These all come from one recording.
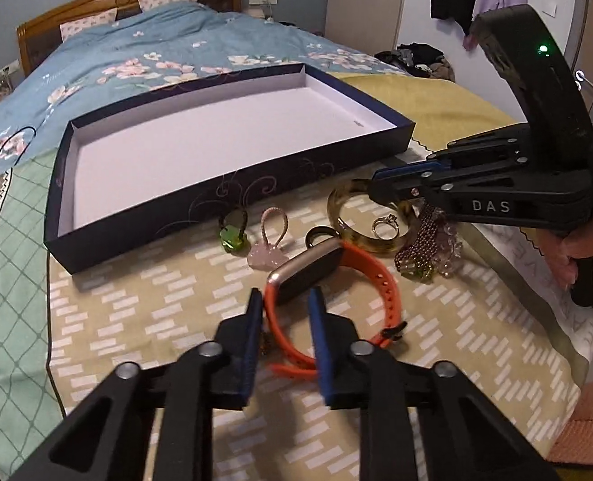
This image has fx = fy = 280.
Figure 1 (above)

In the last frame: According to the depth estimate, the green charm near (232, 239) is 6.2 inches from the camera.
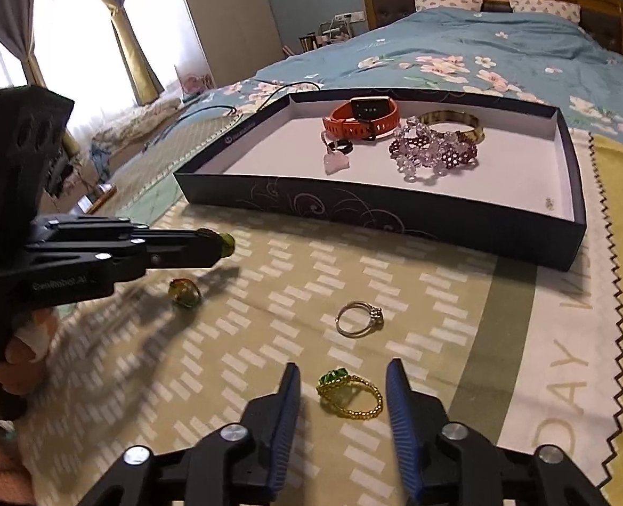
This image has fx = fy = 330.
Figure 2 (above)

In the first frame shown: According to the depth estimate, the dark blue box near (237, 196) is 6.7 inches from the camera.
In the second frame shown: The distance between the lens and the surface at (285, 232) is 8.4 inches.
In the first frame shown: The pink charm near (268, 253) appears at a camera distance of 6.0 inches.
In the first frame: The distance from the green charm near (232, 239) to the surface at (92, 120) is 8.9 inches.
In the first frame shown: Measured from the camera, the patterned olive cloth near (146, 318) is 5.0 inches away.
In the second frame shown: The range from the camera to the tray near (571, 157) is 6.4 inches.
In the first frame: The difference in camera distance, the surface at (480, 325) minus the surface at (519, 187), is 1.7 inches.
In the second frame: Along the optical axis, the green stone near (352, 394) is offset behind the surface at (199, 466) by 2.4 inches.
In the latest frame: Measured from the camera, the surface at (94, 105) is 74.3 inches away.
